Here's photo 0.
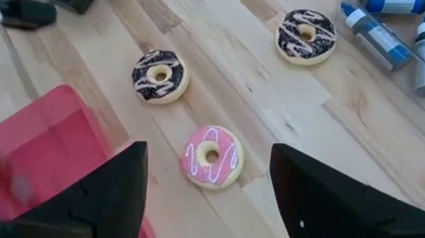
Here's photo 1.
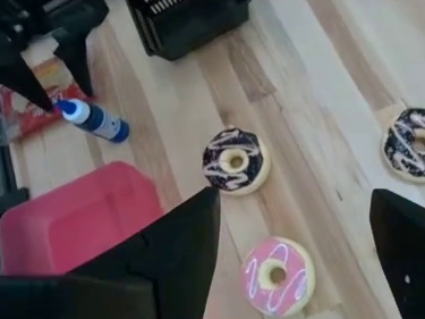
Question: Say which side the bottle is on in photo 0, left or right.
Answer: right

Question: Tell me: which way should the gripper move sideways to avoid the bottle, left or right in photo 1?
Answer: right

